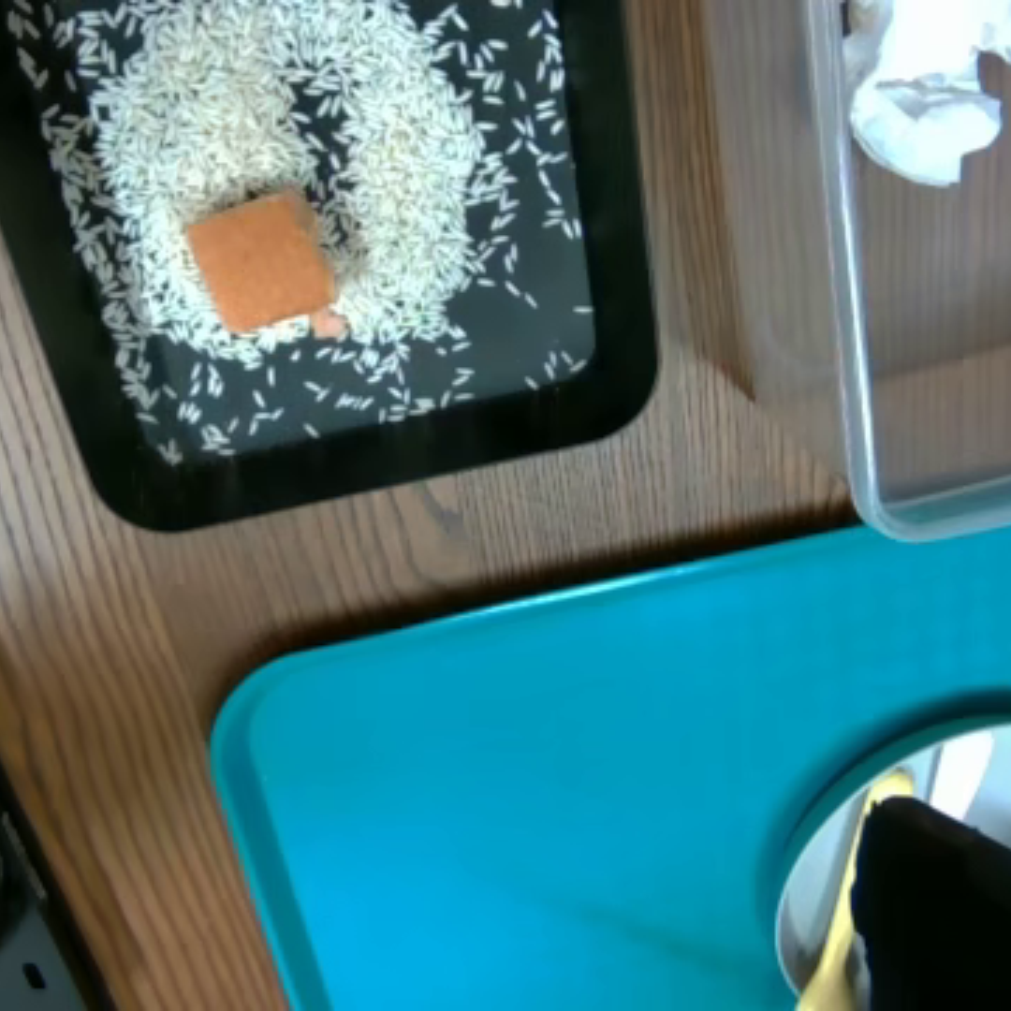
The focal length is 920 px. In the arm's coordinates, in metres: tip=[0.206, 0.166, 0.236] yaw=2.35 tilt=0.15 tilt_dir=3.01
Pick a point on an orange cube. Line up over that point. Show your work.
Orange cube: at (259, 254)
Going straight down, the gripper lands at: (345, 359)
Gap right in the picture ≈ -0.027 m
Gap up in the picture ≈ 0.038 m
Picture right, in the arm's axes = (cos(yaw), sin(yaw)) = (cos(2.35), sin(2.35)) = (-0.703, 0.711)
Picture up, in the arm's axes = (-sin(yaw), cos(yaw)) = (-0.711, -0.703)
Move = gap right · picture right + gap up · picture up = -0.027 · (-0.703, 0.711) + 0.038 · (-0.711, -0.703) = (-0.008, -0.046) m
Goal = tip + move = (0.206, 0.166) + (-0.008, -0.046) = (0.198, 0.120) m
Length of the move = √((-0.008)² + (-0.046)²) = 0.047 m
Lined up already (within 0.02 m)? 0.047 ≥ 0.02, so no
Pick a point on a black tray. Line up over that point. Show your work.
Black tray: at (209, 490)
Going straight down, the gripper lands at: (345, 359)
Gap right in the picture ≈ -0.050 m
Gap up in the picture ≈ -0.045 m
Picture right, in the arm's axes = (cos(yaw), sin(yaw)) = (cos(2.35), sin(2.35)) = (-0.703, 0.711)
Picture up, in the arm's axes = (-sin(yaw), cos(yaw)) = (-0.711, -0.703)
Move = gap right · picture right + gap up · picture up = -0.050 · (-0.703, 0.711) + (-0.045) · (-0.711, -0.703) = (0.067, -0.004) m
Goal = tip + move = (0.206, 0.166) + (0.067, -0.004) = (0.273, 0.162) m
Length of the move = √(0.067² + (-0.004)²) = 0.067 m
Lined up already (within 0.02 m)? 0.067 ≥ 0.02, so no
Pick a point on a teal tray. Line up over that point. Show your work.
Teal tray: at (526, 773)
Going straight down, the gripper lands at: (345, 359)
Gap right in the picture ≈ 0.073 m
Gap up in the picture ≈ -0.181 m
Picture right, in the arm's axes = (cos(yaw), sin(yaw)) = (cos(2.35), sin(2.35)) = (-0.703, 0.711)
Picture up, in the arm's axes = (-sin(yaw), cos(yaw)) = (-0.711, -0.703)
Move = gap right · picture right + gap up · picture up = 0.073 · (-0.703, 0.711) + (-0.181) · (-0.711, -0.703) = (0.077, 0.179) m
Goal = tip + move = (0.206, 0.166) + (0.077, 0.179) = (0.283, 0.345) m
Length of the move = √(0.077² + 0.179²) = 0.195 m
Lined up already (within 0.02 m)? 0.195 ≥ 0.02, so no
